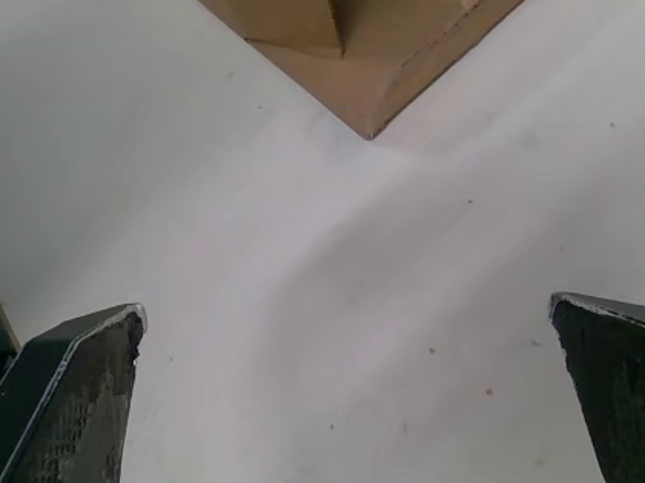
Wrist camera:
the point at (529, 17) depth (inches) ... 6.7
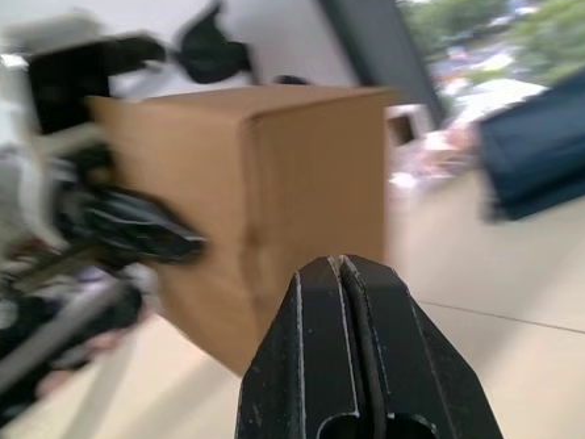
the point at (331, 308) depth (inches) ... 2.9
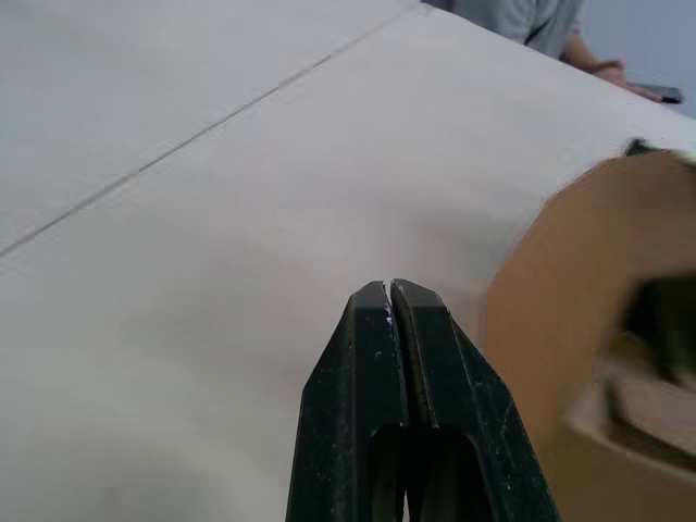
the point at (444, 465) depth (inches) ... 2.3
